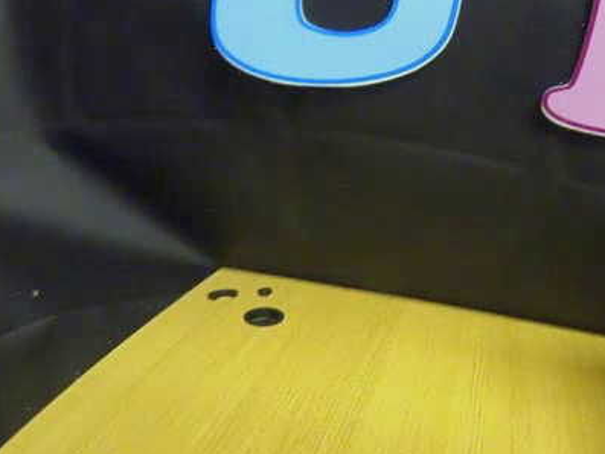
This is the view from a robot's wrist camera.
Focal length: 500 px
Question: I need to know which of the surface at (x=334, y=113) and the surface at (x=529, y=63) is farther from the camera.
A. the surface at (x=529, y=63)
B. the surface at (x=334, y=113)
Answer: B. the surface at (x=334, y=113)

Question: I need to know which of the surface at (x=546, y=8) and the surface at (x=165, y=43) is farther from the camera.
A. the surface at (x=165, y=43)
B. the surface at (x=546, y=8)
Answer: A. the surface at (x=165, y=43)

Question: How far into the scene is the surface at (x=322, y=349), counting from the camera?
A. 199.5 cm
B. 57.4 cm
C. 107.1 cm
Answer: B. 57.4 cm

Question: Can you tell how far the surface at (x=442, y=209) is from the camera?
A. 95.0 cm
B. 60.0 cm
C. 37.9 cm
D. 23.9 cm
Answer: B. 60.0 cm

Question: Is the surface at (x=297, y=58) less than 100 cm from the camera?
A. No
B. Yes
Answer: B. Yes

